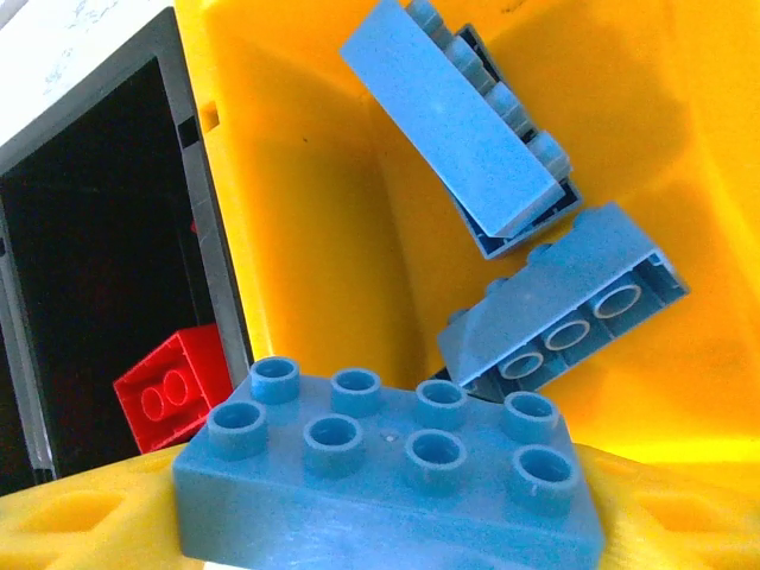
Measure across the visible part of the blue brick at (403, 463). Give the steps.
Actual size ≈ 6.2 cm
Edges: (173, 463), (577, 463)
Size in the image = 577 − 173 = 404 px
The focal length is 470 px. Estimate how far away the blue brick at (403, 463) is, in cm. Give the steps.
Depth = focal length × actual size ÷ size in the image = 470 × 6.2 ÷ 404 = 7.2 cm
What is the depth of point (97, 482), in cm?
7.3
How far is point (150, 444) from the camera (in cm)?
17.9
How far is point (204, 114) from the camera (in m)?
0.12
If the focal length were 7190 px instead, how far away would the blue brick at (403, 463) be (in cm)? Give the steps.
Depth = focal length × actual size ÷ size in the image = 7190 × 6.2 ÷ 404 = 110.3 cm
